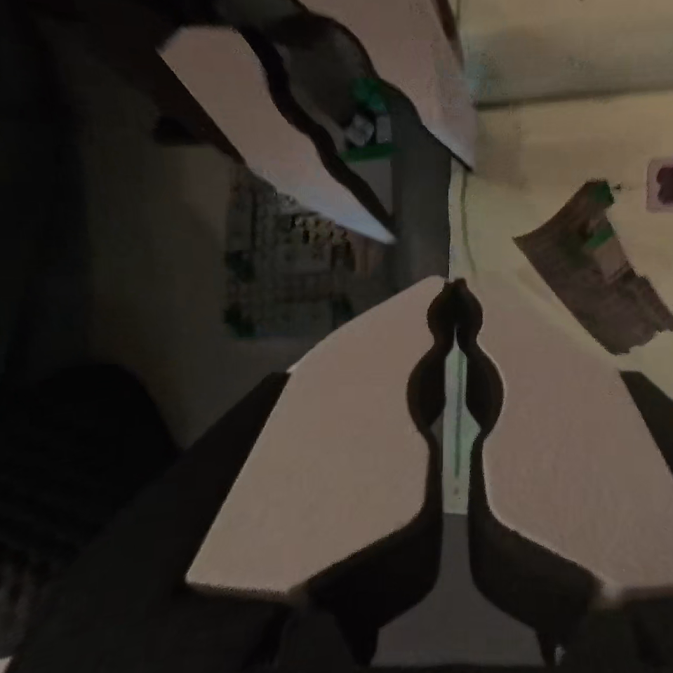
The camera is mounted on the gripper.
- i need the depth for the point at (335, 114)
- approx. 30.5cm
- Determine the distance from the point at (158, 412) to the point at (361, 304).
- approx. 14.0cm
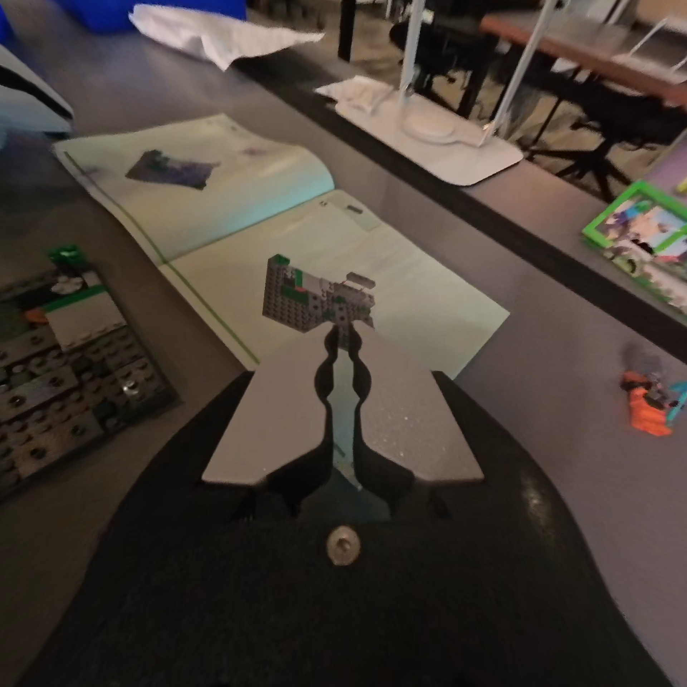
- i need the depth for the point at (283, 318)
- approx. 19.2cm
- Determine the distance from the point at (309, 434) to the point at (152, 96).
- approx. 47.0cm
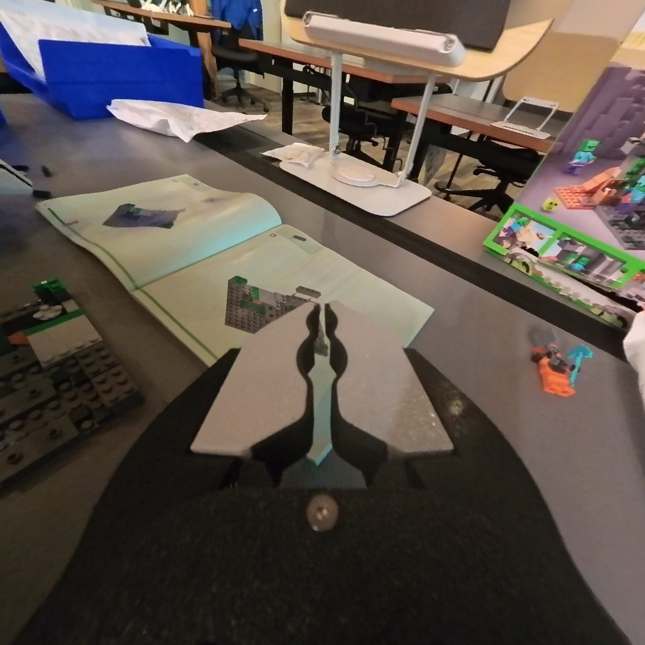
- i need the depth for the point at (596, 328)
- approx. 26.7cm
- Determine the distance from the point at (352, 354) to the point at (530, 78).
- approx. 172.5cm
